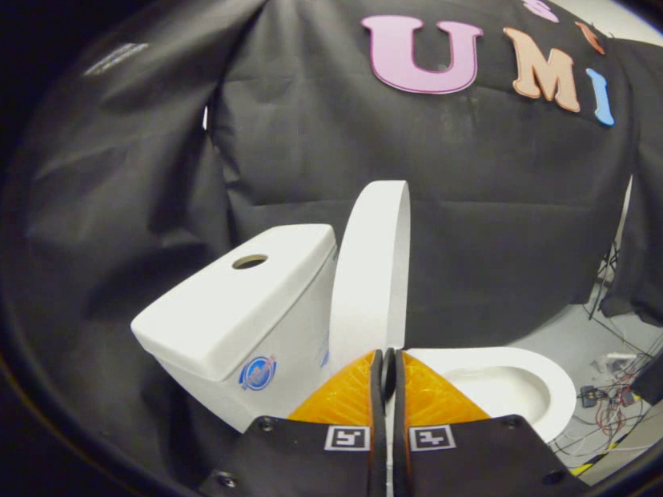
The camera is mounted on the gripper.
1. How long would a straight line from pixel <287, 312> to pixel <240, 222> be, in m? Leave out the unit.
0.395
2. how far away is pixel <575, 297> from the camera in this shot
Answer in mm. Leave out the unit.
804
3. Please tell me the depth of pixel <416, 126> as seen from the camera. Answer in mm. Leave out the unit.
536
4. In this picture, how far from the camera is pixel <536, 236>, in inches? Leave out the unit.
23.9
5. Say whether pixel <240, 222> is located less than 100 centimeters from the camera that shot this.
Yes.
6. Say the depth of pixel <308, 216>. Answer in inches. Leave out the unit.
24.7
